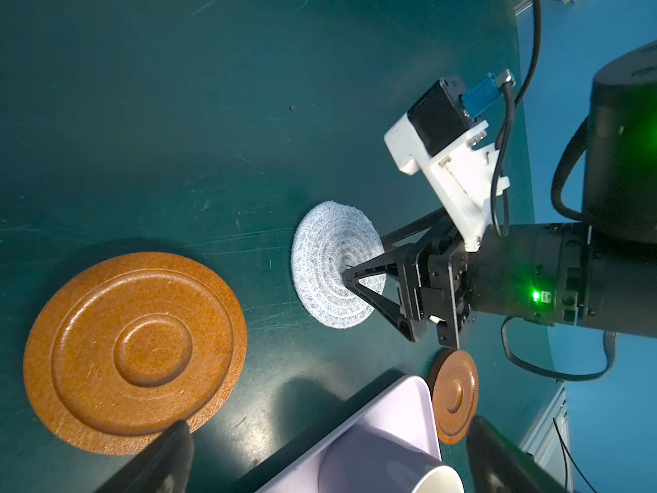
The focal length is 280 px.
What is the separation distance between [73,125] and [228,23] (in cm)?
12.2

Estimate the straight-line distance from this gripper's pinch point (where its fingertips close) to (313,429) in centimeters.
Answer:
16.6

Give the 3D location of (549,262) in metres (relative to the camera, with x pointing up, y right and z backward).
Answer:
(-0.009, 0.123, -0.152)

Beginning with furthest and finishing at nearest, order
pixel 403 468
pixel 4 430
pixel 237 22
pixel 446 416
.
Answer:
pixel 446 416, pixel 237 22, pixel 403 468, pixel 4 430

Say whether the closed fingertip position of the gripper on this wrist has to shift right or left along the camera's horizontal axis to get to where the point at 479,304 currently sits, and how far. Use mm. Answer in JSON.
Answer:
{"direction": "right", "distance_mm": 98}

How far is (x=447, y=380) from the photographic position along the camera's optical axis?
13.15 inches

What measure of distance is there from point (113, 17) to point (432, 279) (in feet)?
0.77

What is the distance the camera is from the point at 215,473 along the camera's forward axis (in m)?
0.18

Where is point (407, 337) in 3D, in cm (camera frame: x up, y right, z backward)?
(-6.2, 5.7, -19.5)

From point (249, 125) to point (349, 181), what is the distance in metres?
0.10

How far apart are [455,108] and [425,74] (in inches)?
8.95

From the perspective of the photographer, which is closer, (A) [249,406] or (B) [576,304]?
(B) [576,304]

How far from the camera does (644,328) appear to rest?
0.12 metres

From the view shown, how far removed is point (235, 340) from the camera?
0.18 metres

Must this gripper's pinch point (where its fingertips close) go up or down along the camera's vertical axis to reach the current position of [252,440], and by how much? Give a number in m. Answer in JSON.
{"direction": "down", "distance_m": 0.078}

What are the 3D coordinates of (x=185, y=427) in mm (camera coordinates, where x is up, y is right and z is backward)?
(-55, -46, -86)

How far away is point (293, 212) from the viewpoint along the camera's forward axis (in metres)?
0.23

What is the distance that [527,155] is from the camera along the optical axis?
52.1cm

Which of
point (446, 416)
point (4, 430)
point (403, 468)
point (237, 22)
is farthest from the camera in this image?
point (446, 416)

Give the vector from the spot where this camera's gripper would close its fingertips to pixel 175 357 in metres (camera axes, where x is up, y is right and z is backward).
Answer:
(-0.007, -0.095, -0.078)

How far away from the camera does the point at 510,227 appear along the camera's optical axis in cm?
17.5

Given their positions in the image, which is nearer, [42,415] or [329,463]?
[42,415]

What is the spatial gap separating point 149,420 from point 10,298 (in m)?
0.09

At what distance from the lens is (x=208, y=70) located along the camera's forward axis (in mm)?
196

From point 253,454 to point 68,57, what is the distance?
25.7 centimetres

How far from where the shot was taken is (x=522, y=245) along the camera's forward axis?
0.16 m
